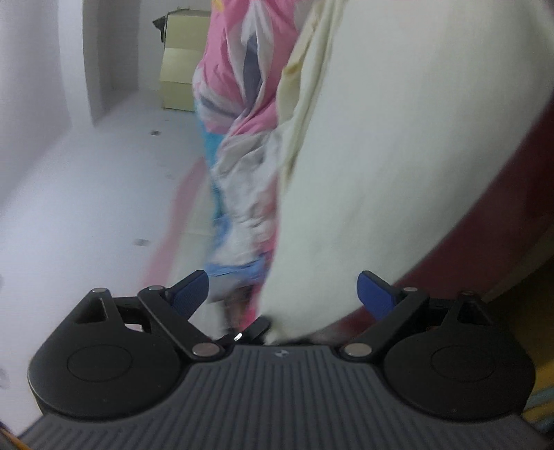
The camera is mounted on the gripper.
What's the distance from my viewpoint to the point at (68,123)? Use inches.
78.5
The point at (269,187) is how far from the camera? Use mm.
596
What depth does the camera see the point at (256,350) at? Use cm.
5.8
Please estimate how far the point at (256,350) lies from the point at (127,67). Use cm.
353.4
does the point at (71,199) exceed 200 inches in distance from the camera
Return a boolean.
False
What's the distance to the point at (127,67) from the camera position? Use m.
2.384
